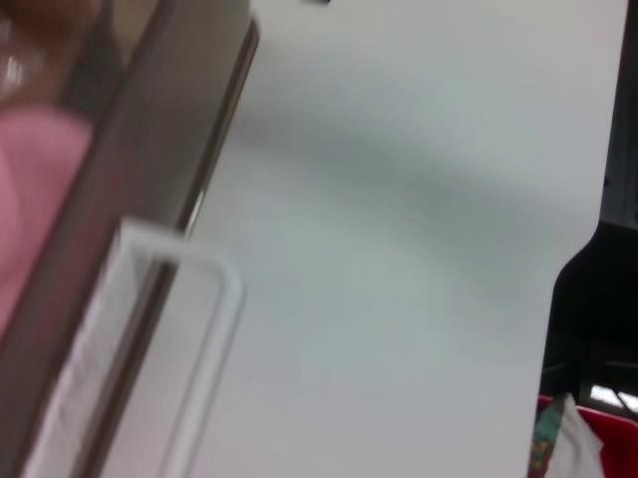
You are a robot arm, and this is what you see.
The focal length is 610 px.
I want to know how far pixel (395, 40) is from the camera.
1: 69.0 centimetres
2: 44.7 centimetres
3: 106.4 centimetres
2
Camera-to-pixel (562, 332) range?
1: 103.4 centimetres
2: 67.1 centimetres
3: 43.6 centimetres
1
the depth at pixel (355, 246)?
1: 25.4 centimetres
2: 9.6 centimetres
3: 15.6 centimetres
4: 41.3 centimetres
4
camera to pixel (338, 93) distance pls
1: 22.9 centimetres
2: 43.6 centimetres
2
Estimate how far pixel (355, 246) lies from pixel (395, 40) in the physical scene.
1: 24.9 centimetres
2: 15.7 centimetres
2
